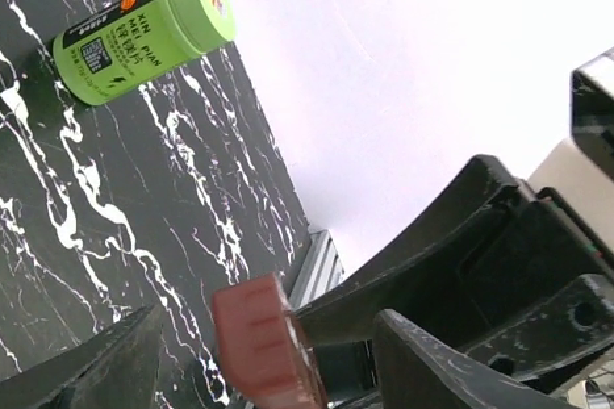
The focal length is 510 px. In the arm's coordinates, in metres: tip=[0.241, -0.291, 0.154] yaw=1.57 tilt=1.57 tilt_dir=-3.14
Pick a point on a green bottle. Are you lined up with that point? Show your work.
Green bottle: at (178, 19)
Spot straight below the gripper: (258, 322)
Offset right in the image ≈ -0.018 m
Offset up in the image ≈ 0.207 m
Image right, in the arm's axes = (cos(yaw), sin(yaw)) = (cos(1.57), sin(1.57)) = (0.001, 1.000)
Image up, in the arm's axes = (-sin(yaw), cos(yaw)) = (-1.000, 0.001)
Move = offset right × image right + offset up × image up = -0.018 × (0.001, 1.000) + 0.207 × (-1.000, 0.001) = (-0.207, -0.018) m
Target = tip + move = (0.241, -0.291) + (-0.207, -0.018) = (0.034, -0.309) m
Length of the move = √((-0.207)² + (-0.018)²) = 0.208 m
Lined up (within 0.02 m)? 0.208 ≥ 0.02, so no
